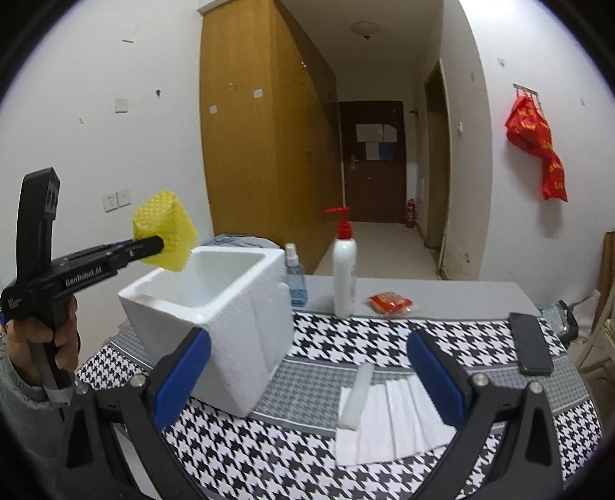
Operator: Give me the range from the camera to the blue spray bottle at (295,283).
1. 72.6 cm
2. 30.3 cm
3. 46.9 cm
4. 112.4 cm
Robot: 3
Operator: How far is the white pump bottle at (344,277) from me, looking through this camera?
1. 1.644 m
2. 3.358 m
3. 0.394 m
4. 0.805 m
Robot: 3
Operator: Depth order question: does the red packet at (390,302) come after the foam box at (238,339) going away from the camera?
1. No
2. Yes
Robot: 2
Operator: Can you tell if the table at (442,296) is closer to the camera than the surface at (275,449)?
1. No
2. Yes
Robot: 1
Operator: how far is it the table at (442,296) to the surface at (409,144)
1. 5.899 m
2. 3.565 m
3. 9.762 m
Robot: 2
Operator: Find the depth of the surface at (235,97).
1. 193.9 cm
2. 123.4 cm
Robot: 2
